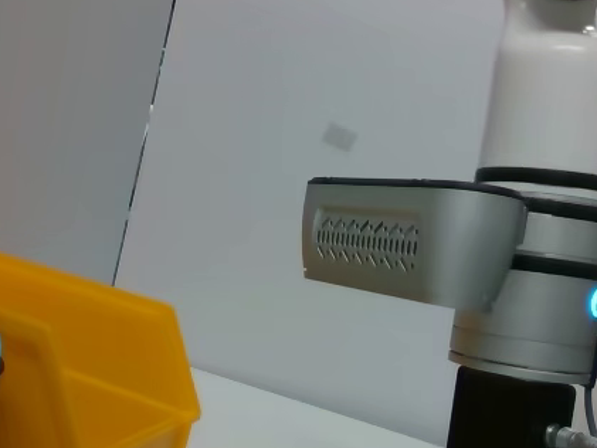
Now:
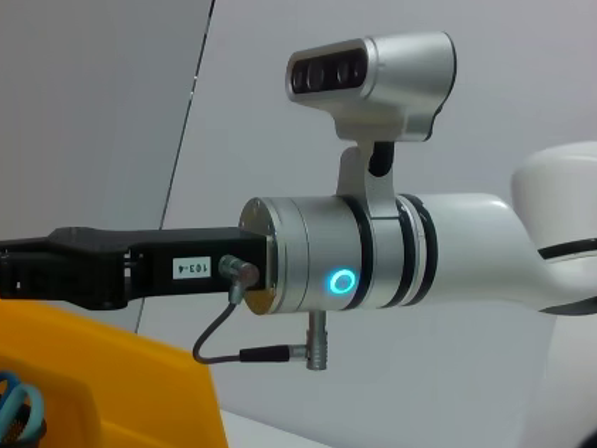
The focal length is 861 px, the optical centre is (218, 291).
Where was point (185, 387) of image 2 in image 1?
[152, 335]
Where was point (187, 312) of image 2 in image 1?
[162, 271]
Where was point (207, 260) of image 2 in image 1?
moved
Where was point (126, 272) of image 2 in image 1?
moved
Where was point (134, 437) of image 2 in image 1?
[101, 386]
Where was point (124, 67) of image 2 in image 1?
[91, 18]
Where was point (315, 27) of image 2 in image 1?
out of view
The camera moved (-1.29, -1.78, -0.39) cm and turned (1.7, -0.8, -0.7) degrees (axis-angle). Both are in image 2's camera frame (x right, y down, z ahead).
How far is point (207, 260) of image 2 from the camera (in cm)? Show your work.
In image 1: it moved, so can't triangulate
Depth: about 41.4 cm
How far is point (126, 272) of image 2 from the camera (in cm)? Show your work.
In image 1: it moved, so can't triangulate
Depth: about 40.0 cm
